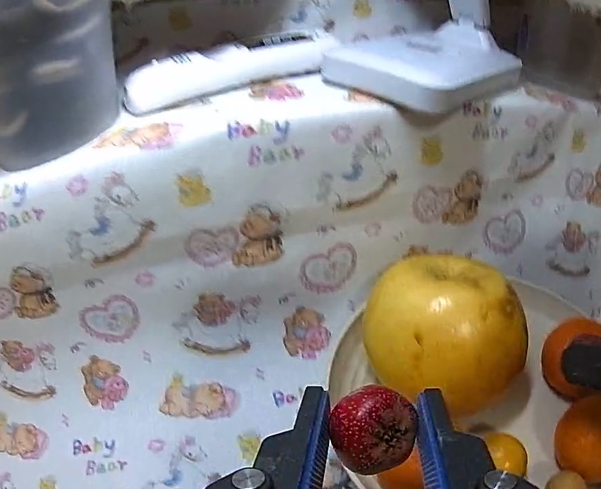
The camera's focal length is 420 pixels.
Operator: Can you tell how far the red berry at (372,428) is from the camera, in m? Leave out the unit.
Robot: 0.10
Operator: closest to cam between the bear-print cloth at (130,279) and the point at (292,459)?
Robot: point at (292,459)
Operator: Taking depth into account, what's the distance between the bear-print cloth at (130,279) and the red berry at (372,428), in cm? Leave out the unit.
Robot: 16
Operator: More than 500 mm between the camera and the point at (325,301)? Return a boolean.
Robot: False
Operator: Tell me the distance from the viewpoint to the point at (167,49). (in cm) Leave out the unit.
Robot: 26
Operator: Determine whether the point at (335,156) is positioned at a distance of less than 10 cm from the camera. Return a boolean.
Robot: False
